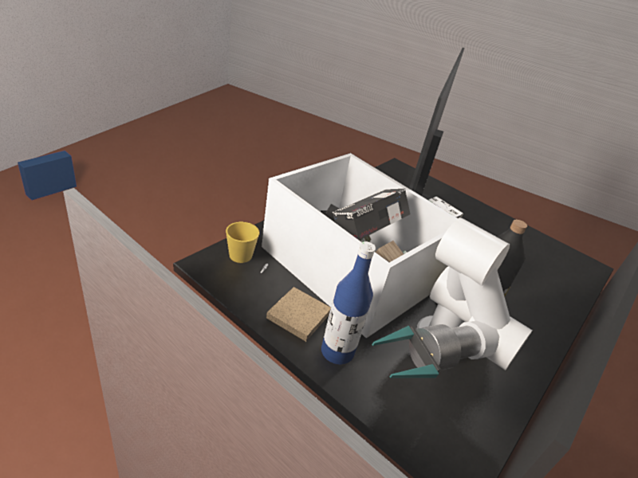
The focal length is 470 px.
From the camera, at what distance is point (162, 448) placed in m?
1.093

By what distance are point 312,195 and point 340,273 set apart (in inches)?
12.39

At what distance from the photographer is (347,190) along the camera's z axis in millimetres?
1403

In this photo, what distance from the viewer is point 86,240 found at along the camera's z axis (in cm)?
89.8

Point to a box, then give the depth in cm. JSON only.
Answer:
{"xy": [373, 213], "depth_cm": 111.2}

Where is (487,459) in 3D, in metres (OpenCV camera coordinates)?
(0.325, 0.425, 0.905)

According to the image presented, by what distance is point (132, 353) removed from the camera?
972mm

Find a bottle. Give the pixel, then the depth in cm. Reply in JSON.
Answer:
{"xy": [349, 309], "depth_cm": 92.7}

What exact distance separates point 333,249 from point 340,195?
37.5cm

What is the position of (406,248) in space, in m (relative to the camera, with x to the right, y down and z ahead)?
(0.243, 0.026, 1.308)

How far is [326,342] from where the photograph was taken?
1.014 m

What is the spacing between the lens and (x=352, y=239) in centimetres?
102.7

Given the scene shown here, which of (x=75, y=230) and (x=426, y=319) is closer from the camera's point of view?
(x=75, y=230)

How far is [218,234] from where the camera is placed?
278.6 cm

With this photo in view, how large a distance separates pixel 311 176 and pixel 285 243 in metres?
0.200

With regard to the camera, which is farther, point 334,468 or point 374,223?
point 374,223

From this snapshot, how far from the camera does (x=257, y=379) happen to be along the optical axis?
0.659 m

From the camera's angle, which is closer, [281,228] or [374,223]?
[374,223]

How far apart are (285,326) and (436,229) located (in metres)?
0.463

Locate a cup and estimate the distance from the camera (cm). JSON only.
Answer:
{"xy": [242, 248], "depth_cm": 119.8}
